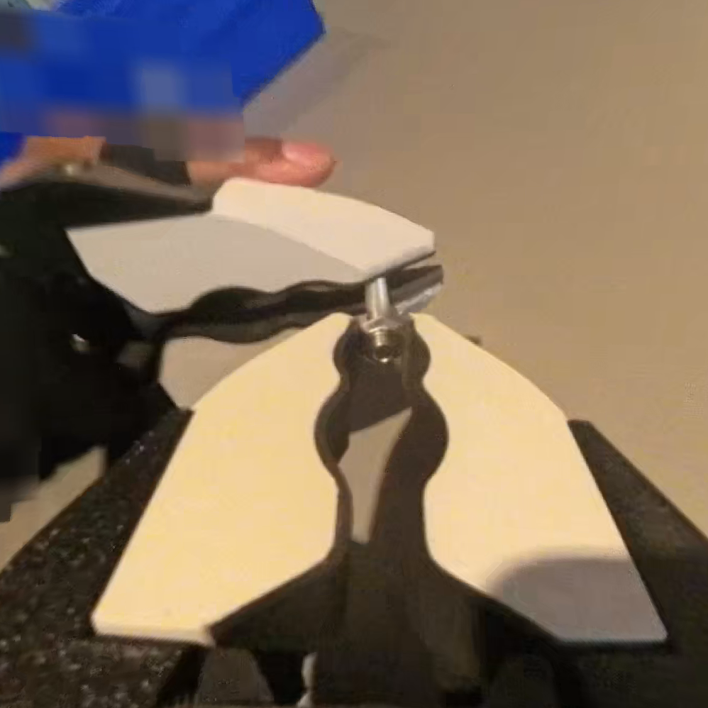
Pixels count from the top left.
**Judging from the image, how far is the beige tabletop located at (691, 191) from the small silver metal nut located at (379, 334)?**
5.3 inches

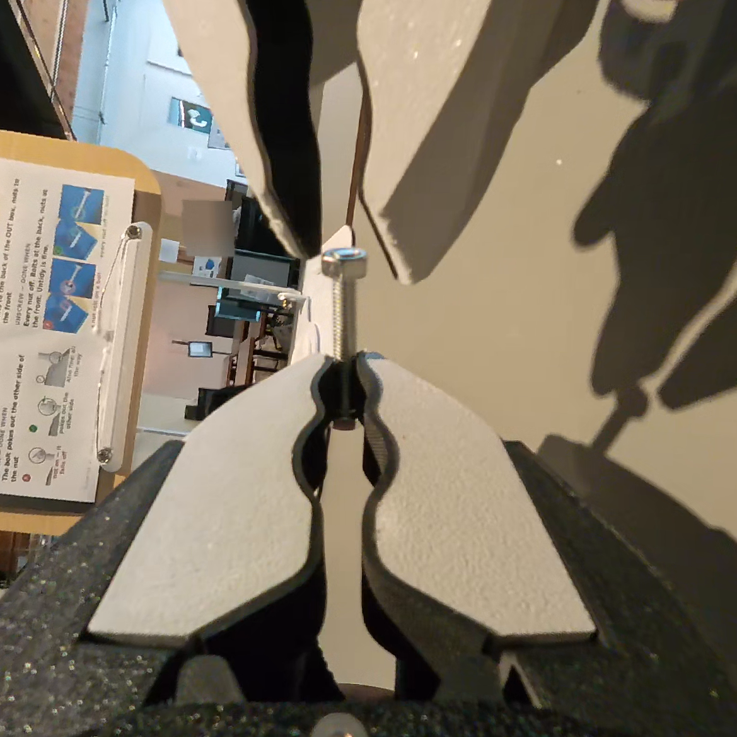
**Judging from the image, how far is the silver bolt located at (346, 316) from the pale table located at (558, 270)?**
3.4 inches

